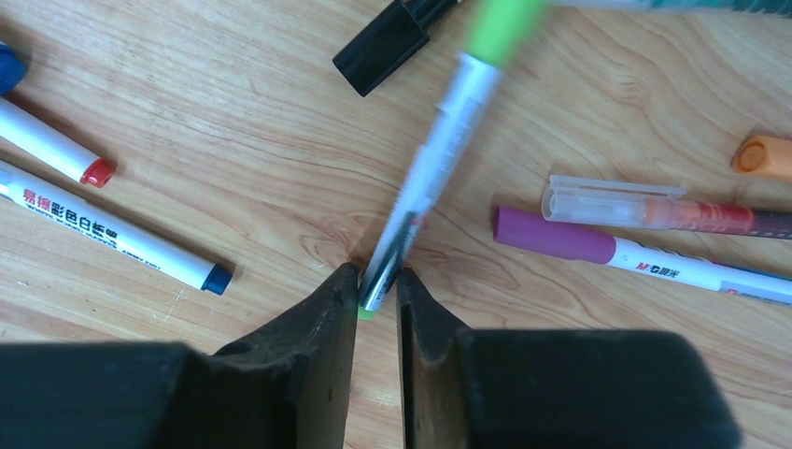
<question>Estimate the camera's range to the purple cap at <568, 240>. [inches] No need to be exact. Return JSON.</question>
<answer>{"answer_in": 5}</answer>
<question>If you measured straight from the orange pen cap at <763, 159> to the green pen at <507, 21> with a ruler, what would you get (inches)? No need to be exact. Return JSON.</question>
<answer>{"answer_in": 4}</answer>
